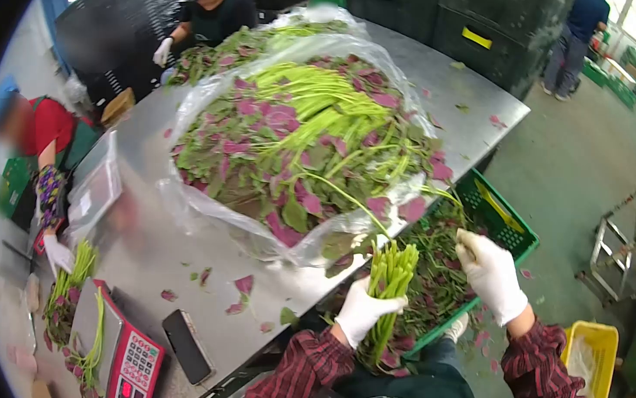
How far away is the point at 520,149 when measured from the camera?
5.431 feet

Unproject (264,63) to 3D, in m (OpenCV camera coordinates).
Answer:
(-0.165, -0.366, 0.657)

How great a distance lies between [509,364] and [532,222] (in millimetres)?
1577

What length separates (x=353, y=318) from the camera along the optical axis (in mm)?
347

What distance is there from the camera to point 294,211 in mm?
493

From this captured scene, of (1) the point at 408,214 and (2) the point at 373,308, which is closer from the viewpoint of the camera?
(2) the point at 373,308

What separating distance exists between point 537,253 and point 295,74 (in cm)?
165.0

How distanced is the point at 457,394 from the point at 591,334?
109.0 centimetres

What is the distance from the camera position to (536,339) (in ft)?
0.724

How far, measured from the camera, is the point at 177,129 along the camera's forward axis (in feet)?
1.981

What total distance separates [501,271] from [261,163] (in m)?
0.445

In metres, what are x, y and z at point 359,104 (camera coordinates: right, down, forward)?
(0.090, -0.228, 0.604)

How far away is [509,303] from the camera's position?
0.251 meters

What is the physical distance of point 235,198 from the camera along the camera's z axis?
1.708ft

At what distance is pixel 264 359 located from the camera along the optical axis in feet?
1.530

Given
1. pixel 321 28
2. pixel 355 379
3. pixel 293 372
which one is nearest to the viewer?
pixel 293 372

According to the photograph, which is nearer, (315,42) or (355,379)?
(355,379)

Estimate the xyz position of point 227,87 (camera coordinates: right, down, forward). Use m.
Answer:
(-0.257, -0.297, 0.648)

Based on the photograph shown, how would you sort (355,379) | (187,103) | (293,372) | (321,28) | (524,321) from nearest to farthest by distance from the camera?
(524,321)
(293,372)
(355,379)
(187,103)
(321,28)

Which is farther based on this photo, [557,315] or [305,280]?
[557,315]

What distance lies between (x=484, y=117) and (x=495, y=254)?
62.0 cm

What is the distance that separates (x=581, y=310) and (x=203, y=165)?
6.603ft

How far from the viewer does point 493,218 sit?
2.888 ft
